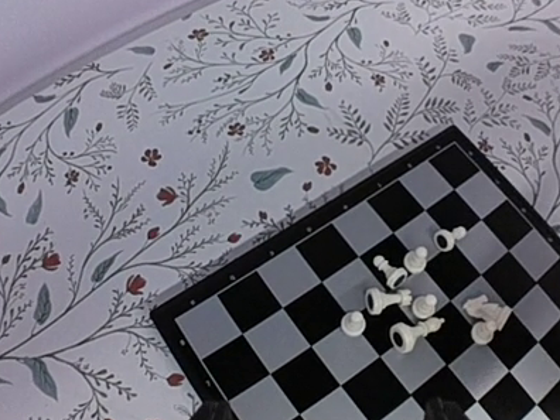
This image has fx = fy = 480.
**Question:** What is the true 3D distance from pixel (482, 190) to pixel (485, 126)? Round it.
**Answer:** 8 centimeters

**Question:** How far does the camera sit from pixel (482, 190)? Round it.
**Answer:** 35 centimeters

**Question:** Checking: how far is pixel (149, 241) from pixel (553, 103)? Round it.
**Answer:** 39 centimeters

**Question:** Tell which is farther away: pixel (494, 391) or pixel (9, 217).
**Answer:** Pixel (9, 217)

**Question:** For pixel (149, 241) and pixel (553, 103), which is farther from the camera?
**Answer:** Pixel (553, 103)

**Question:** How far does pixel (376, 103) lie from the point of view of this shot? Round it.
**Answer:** 41 centimeters

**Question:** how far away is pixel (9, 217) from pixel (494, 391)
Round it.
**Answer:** 39 centimeters

